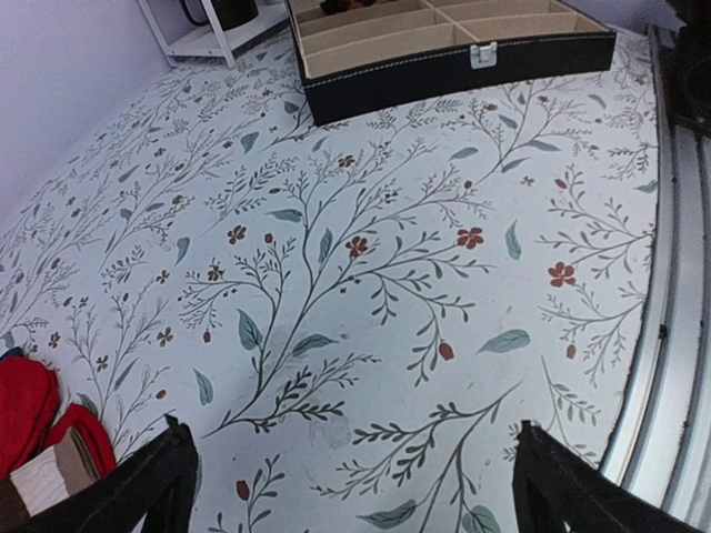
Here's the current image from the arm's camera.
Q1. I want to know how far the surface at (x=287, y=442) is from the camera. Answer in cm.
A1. 18.3

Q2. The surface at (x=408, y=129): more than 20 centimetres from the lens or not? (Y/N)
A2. Y.

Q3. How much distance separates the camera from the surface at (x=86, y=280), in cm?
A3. 29.1

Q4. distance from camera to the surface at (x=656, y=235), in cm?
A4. 20.2

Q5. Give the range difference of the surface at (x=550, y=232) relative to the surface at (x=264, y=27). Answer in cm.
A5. -26.2

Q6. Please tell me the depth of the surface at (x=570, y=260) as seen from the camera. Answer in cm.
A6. 20.8

